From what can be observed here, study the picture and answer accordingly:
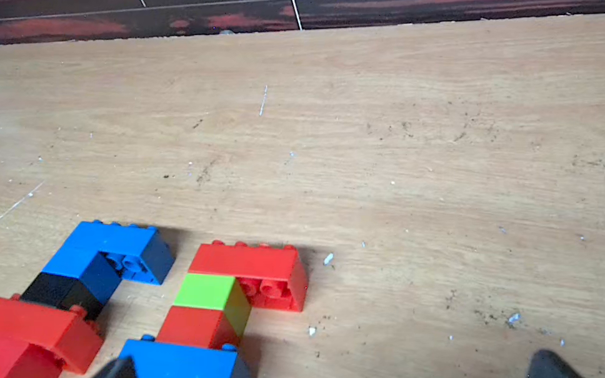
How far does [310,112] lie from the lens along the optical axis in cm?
38.4

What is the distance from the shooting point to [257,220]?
31.0 centimetres

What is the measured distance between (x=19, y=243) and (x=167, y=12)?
0.338 meters

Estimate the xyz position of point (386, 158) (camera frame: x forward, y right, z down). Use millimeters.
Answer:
(322, 66, -23)

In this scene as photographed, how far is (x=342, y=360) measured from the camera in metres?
0.229

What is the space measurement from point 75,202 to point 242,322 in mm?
210

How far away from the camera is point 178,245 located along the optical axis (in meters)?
0.310

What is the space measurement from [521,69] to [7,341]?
0.414 metres

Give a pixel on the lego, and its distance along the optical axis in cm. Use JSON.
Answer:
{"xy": [197, 323], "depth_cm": 22.7}

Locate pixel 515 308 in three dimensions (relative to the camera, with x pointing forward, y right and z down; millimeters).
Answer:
(225, 113, 58)

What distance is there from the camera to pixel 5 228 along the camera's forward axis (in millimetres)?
368

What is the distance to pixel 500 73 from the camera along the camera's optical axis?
1.184ft

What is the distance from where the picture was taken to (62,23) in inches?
25.06

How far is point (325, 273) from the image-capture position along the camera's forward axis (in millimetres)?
266

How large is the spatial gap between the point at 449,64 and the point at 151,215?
294 mm

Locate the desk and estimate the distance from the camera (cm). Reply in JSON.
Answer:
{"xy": [558, 169], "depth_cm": 27.8}

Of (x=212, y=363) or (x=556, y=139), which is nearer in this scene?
(x=212, y=363)

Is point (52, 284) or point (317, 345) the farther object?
point (52, 284)

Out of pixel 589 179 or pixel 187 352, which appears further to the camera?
pixel 589 179
